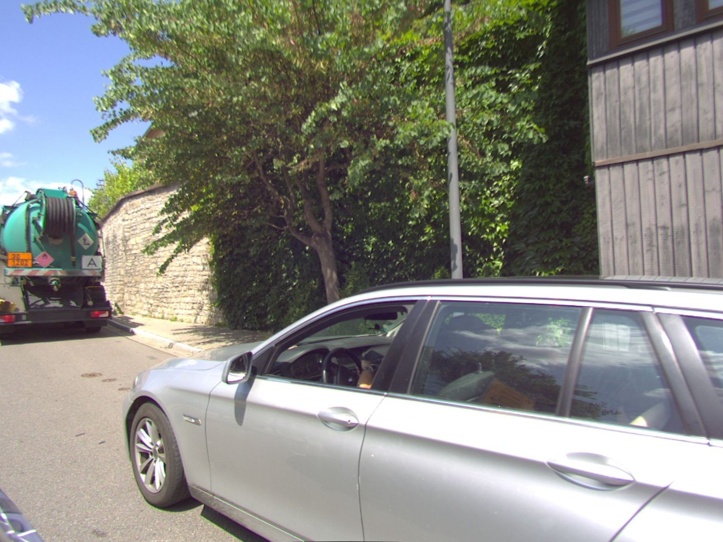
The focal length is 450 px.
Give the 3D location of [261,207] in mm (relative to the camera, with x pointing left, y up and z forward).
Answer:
(2331, 1436, 10420)

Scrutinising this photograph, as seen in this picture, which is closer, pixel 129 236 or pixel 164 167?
pixel 164 167

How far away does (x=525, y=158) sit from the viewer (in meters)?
7.25

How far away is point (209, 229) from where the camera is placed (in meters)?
9.56

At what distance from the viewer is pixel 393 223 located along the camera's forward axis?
339 inches

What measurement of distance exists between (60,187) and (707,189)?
36.9 ft

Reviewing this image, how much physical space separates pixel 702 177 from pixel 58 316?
36.2ft

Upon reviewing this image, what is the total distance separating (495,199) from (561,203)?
112 cm

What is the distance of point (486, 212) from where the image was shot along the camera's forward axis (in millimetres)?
7564

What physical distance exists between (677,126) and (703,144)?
1.08 ft

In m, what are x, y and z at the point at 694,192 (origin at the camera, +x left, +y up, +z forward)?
(-3.06, 0.71, 4.25)

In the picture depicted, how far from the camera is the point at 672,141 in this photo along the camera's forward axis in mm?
4415

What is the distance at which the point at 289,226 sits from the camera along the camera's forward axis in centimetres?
919

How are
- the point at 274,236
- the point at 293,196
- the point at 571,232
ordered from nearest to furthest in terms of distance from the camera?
the point at 571,232, the point at 293,196, the point at 274,236

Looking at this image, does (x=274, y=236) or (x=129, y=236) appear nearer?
(x=274, y=236)

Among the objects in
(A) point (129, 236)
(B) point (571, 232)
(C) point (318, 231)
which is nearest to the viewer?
(B) point (571, 232)

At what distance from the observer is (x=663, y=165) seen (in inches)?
174

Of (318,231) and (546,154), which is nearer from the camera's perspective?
(546,154)

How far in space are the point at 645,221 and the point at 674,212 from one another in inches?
9.7

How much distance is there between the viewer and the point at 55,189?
9.59 m

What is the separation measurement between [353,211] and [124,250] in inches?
396

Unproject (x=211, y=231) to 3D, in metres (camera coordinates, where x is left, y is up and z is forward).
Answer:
(3.12, 0.79, 9.25)

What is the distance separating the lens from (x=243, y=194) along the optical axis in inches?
385
